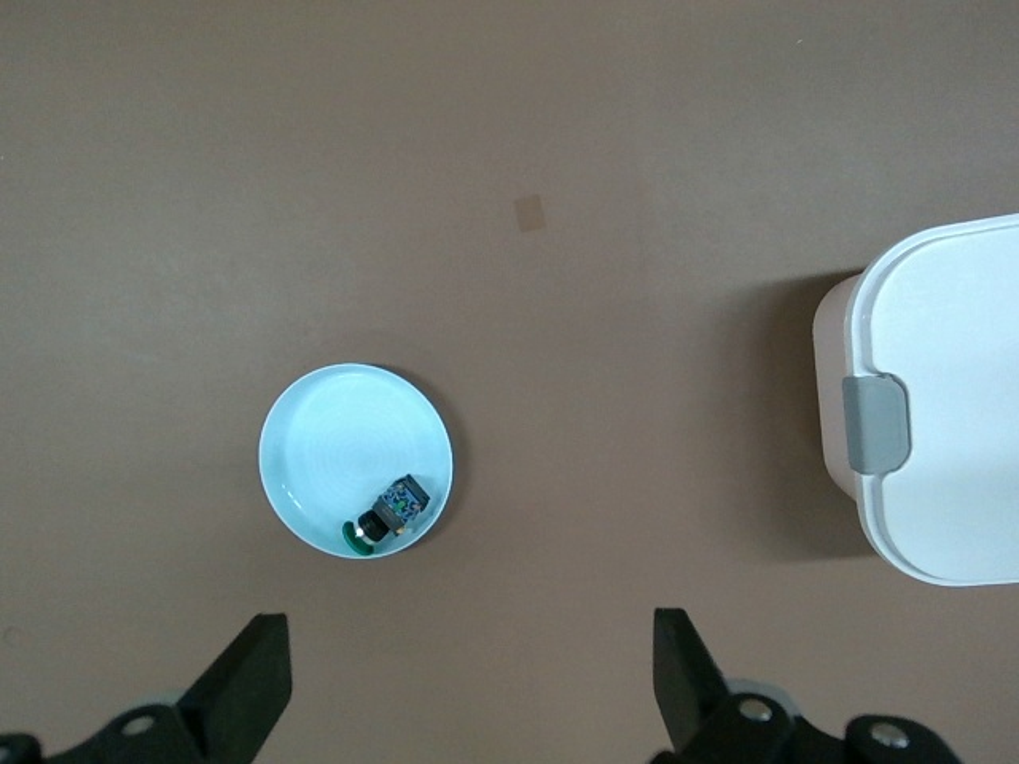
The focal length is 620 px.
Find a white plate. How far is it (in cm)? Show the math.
Pixel: (352, 428)
Edge pixels: (285, 391), (425, 530)
Apparent span = √((425 - 285)² + (530 - 391)²) = 197 px
Actual span ≈ 18.5 cm
Distance = focal length × actual span / apparent span = 620 × 18.5 / 197 = 58.2 cm
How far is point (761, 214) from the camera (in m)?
0.535
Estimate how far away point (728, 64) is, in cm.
52.4
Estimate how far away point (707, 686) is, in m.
0.114
